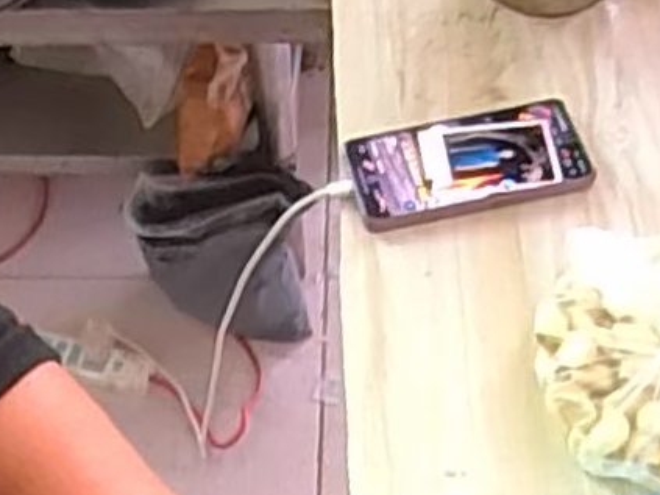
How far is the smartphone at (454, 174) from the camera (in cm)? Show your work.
Edges: (349, 190), (582, 142)
Actual size across the line of sight ≈ 16.4 cm
Size in the image = sqrt((582 - 349)^2 + (190 - 142)^2) = 238 px
Focal length ≈ 1070 px
Depth = focal length * actual size / size in the image = 1070 * 16.4 / 238 = 73.7 cm
